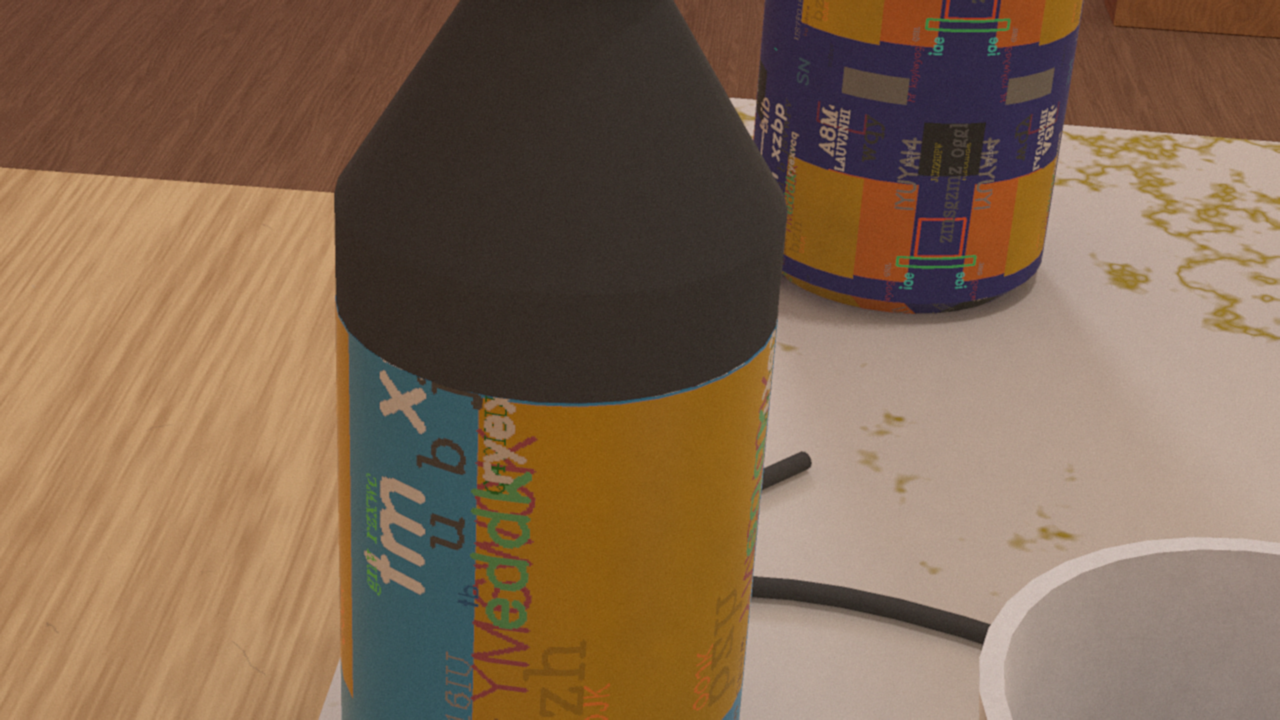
Seen from the camera, pixel (951, 324) lies at a depth of 55.7 centimeters.
Between pixel (514, 222) and pixel (718, 50), the object deeper in the scene is pixel (718, 50).
Pixel (718, 50) and pixel (951, 324) are 252.2 centimeters apart.
The direct distance between pixel (646, 314) and pixel (754, 371) works out to 2.8 centimeters.
The camera sees pixel (754, 371) at a depth of 31.4 centimeters.
The distance from the camera to pixel (733, 571) is 33.0 centimeters.
